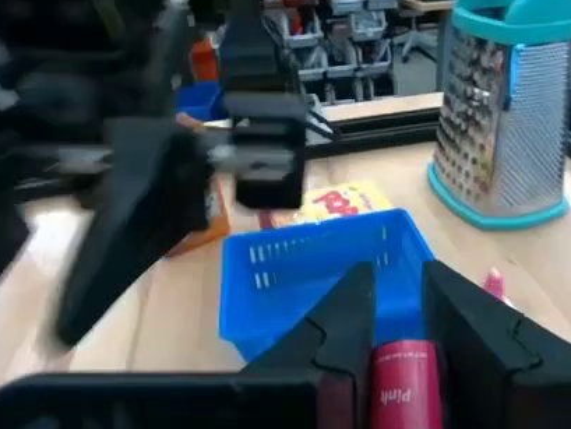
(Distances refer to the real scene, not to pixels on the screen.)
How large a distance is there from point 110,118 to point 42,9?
42mm

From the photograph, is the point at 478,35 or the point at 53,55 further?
the point at 478,35

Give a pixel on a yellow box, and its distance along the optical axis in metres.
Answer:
[345,203], 0.421 metres

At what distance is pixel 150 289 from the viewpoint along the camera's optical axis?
1.385 ft

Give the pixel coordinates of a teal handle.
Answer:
(547, 16)

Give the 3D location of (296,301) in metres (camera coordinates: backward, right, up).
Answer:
(-0.379, 0.011, -0.072)

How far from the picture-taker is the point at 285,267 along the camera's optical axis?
0.39 m

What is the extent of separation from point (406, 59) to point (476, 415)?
3873 mm

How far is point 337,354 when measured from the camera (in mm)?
62

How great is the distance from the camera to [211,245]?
0.47m

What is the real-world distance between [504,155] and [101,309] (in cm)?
36.0

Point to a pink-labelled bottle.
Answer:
(398, 396)

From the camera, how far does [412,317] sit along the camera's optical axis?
28.0 cm

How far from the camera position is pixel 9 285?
45.6 cm

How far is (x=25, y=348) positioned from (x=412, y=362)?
0.39 meters

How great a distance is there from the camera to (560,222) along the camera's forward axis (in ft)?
1.35

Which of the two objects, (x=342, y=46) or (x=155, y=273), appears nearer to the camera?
(x=155, y=273)

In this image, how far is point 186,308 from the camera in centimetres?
39.6

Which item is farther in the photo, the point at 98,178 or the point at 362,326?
the point at 98,178

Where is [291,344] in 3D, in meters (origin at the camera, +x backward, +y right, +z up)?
(-0.065, 0.001, -0.019)
